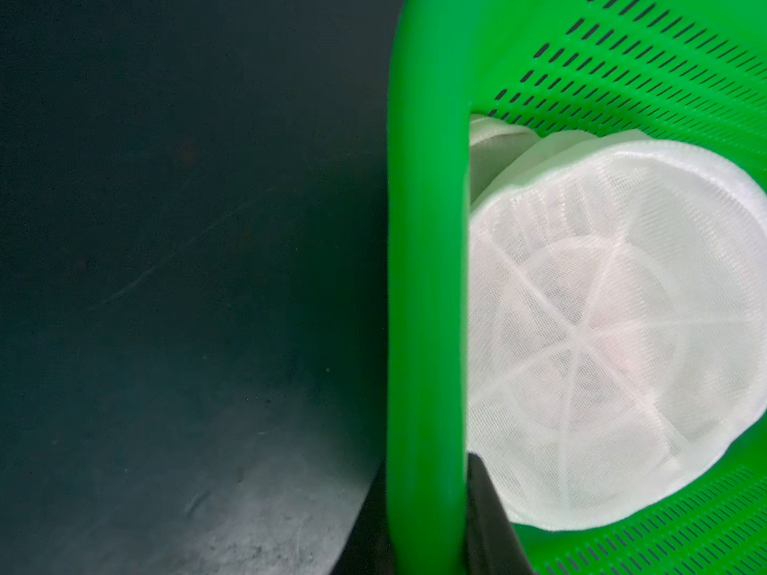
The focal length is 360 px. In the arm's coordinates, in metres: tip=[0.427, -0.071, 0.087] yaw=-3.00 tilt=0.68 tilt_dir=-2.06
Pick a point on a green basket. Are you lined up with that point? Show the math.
Green basket: pixel (707, 55)
Going straight down, the gripper lands at: (362, 399)
Offset right in the picture ≈ 0.097 m
Offset up in the picture ≈ 0.123 m
Picture right, in the arm's axes = (cos(yaw), sin(yaw)) = (cos(-3.00), sin(-3.00)) = (-0.990, -0.141)
Picture up, in the arm's axes = (-sin(yaw), cos(yaw)) = (0.141, -0.990)
Move = offset right · picture right + offset up · picture up = 0.097 · (-0.990, -0.141) + 0.123 · (0.141, -0.990) = (-0.079, -0.135) m
Target = tip + move = (0.427, -0.071) + (-0.079, -0.135) = (0.348, -0.206) m
Distance to move = √((-0.079)² + (-0.135)²) = 0.156 m
Lined up (within 0.02 m)? 0.156 ≥ 0.02, so no
